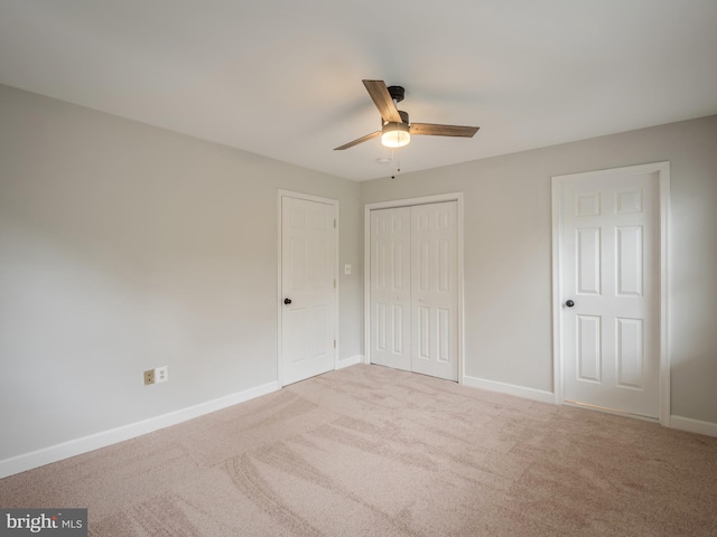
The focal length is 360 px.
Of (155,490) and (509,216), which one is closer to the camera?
(155,490)

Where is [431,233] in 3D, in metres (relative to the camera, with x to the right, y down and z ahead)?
(0.83, -0.40, 4.04)

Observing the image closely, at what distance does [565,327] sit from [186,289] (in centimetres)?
332

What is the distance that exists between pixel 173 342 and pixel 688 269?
159 inches

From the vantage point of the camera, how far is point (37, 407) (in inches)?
88.5

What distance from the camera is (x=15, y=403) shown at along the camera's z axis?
2176mm

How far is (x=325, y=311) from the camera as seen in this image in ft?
13.9

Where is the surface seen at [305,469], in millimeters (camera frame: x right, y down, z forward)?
(-332, 1256, 2232)

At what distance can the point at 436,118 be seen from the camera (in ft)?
8.61

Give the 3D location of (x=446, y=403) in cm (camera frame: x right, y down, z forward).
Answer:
(81, 124, 328)

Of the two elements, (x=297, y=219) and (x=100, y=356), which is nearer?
(x=100, y=356)

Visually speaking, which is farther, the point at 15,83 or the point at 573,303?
the point at 573,303

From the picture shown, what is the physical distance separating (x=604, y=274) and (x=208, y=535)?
131 inches

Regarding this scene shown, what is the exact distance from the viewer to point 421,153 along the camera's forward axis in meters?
3.46

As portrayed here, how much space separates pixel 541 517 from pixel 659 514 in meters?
0.61

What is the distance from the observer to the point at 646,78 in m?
2.09

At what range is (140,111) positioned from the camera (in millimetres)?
2516

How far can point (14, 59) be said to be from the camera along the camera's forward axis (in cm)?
188

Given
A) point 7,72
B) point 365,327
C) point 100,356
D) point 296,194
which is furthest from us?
point 365,327

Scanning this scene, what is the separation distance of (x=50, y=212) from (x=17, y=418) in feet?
4.25

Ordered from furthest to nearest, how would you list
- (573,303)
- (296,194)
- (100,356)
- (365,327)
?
(365,327) → (296,194) → (573,303) → (100,356)

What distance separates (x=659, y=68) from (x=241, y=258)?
3255 millimetres

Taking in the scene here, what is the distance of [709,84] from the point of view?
2.15 meters
